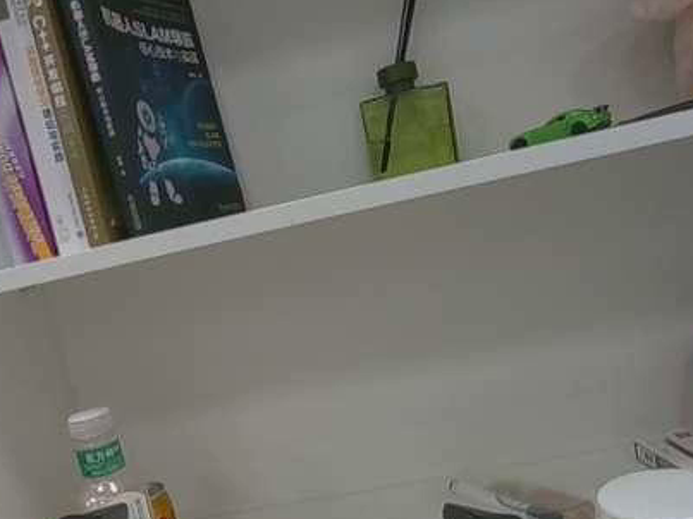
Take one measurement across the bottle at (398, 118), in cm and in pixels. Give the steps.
Actual size ≈ 8.7 cm
Endpoints: (363, 124), (451, 110)
Size in pixels = √((451 - 363)² + (124 - 110)²) = 89 px
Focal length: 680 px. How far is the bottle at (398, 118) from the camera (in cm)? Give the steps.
Distance = focal length × actual size / size in pixels = 680 × 8.7 / 89 = 66.5 cm
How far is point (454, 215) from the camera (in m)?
0.724
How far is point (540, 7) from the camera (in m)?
0.675
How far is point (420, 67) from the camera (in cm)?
70.0
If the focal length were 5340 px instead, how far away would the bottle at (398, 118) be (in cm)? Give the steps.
Distance = focal length × actual size / size in pixels = 5340 × 8.7 / 89 = 522.0 cm
